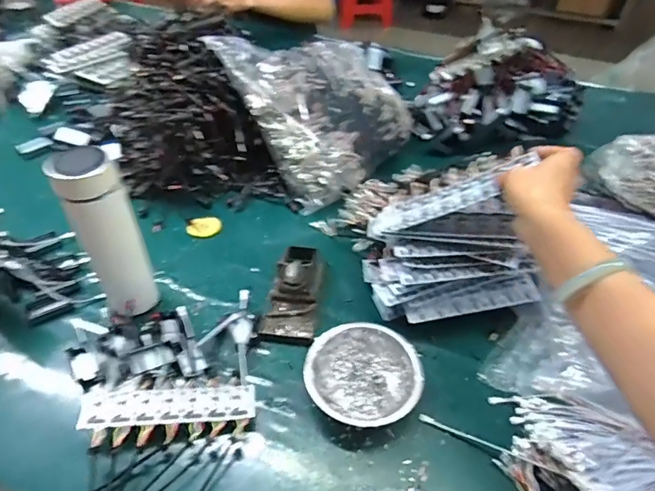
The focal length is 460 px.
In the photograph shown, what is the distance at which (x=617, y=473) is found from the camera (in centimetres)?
44.9

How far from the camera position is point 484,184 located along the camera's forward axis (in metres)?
0.52

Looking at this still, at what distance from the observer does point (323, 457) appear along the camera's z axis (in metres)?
0.49

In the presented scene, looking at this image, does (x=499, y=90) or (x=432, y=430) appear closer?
(x=432, y=430)

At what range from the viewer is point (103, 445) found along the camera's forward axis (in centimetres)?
46.2

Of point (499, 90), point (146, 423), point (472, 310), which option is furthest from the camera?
point (499, 90)

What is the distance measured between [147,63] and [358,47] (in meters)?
0.52

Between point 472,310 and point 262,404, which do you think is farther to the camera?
point 472,310

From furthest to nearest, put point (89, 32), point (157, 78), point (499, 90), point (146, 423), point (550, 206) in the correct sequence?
point (89, 32), point (499, 90), point (157, 78), point (146, 423), point (550, 206)

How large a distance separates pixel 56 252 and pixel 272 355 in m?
0.38

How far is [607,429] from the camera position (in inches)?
19.00

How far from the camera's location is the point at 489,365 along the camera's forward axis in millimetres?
574

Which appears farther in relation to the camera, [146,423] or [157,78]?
[157,78]

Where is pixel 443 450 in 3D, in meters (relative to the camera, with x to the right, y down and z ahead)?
(0.125, 0.222, 0.496)

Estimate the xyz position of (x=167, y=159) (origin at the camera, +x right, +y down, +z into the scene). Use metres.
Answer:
(-0.256, -0.138, 0.737)

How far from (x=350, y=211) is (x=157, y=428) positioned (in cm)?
41.1

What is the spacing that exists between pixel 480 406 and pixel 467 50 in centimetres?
70.2

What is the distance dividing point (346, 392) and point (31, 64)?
42.52 inches

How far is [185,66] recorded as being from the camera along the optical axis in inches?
29.14

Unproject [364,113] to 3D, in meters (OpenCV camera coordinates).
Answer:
(0.063, -0.226, 0.788)

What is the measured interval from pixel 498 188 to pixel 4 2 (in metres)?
1.52

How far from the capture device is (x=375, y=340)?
0.56m

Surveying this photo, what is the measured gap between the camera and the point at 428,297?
58.6 cm
